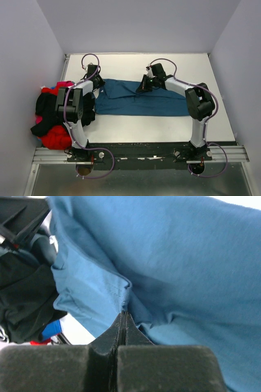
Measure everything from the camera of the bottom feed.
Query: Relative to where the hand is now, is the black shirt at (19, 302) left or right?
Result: left
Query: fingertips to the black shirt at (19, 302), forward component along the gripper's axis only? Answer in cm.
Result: 12.7
